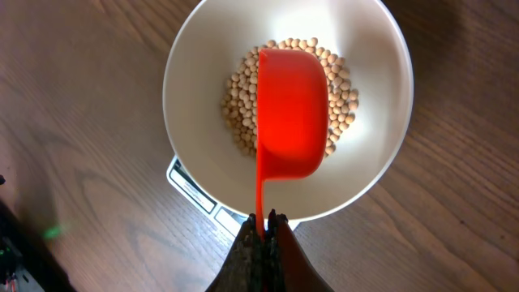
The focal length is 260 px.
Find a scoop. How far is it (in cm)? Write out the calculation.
Pixel: (293, 86)
Opposite edges: (257, 143), (325, 144)
Size in the image = √((325 - 257)² + (144 - 143)²) = 68 px
Actual size ≈ 2.5 cm
Distance = focal length × actual size / size in the image = 260 × 2.5 / 68 = 9.6 cm
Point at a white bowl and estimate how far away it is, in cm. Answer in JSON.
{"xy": [229, 25], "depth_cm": 20.5}
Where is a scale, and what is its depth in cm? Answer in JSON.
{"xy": [228, 220], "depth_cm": 28.8}
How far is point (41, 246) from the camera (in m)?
0.42
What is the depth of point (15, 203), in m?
0.43
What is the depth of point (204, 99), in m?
0.22
